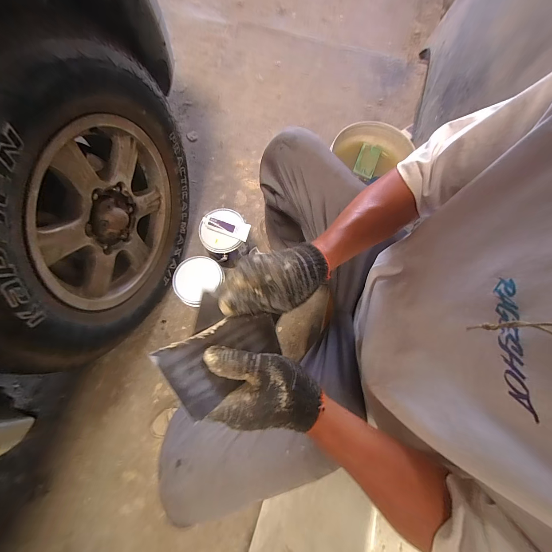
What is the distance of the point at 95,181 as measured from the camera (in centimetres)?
52.7

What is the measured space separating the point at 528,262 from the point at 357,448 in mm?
228

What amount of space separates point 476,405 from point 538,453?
4.9cm

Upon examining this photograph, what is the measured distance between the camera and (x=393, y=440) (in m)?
0.284

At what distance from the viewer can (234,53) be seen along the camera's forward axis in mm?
1282

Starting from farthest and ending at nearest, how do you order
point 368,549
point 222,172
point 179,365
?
point 222,172
point 368,549
point 179,365

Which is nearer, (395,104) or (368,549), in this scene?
(368,549)

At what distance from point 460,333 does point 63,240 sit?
0.629 m

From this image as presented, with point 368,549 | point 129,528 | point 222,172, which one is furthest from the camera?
point 222,172

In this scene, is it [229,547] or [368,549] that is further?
[229,547]

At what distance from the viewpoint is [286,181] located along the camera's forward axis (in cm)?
51.6

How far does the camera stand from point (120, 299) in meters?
0.674

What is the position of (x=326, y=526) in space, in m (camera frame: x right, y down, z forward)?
(0.094, 0.463, 0.484)

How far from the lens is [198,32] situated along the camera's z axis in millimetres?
1296

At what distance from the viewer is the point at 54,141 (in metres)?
0.419

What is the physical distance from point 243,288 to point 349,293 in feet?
0.909

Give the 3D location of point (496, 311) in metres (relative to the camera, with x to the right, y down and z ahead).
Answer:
(0.190, 0.030, 0.225)

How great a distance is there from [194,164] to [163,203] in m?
0.374

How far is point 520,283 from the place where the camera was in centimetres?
21.0

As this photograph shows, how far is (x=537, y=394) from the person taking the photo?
0.617 ft

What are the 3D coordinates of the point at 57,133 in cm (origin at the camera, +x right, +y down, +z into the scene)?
(-35.1, -22.9, 41.9)

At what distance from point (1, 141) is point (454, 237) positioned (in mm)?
560

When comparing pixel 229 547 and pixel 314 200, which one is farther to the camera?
pixel 229 547
